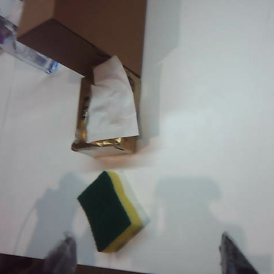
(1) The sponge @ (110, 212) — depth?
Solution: 39.0 cm.
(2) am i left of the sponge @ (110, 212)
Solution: No.
